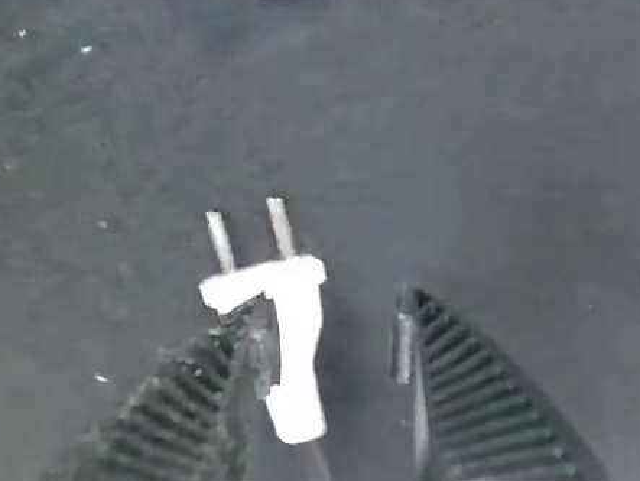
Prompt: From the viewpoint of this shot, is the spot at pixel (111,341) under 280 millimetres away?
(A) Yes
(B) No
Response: A

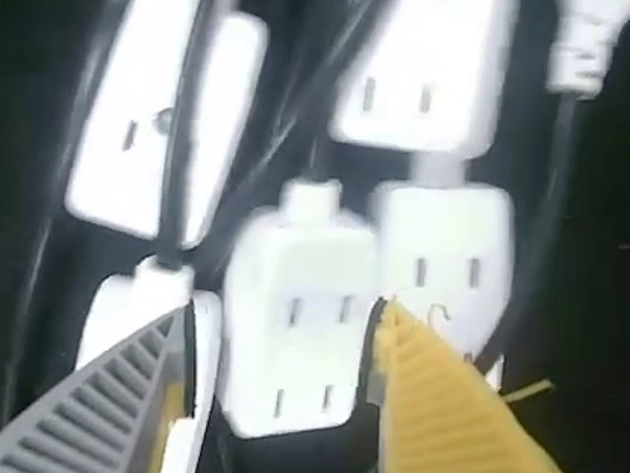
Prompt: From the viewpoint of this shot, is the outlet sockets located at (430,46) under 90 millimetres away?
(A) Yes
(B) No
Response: B

